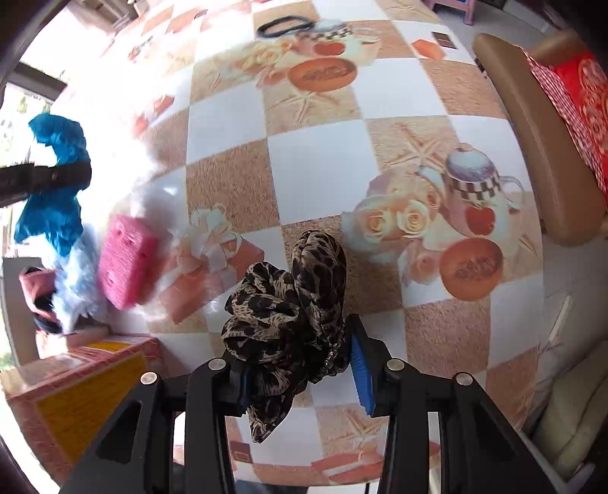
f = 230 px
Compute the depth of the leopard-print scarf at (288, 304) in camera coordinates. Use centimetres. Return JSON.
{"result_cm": 8.6}
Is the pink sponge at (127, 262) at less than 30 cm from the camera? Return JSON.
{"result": true}
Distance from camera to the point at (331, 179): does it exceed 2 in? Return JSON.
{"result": true}
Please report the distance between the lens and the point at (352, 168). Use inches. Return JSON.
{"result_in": 5.3}
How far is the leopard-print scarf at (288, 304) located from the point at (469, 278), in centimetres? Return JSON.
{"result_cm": 11.8}
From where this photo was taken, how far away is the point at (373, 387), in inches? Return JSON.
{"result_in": 2.7}
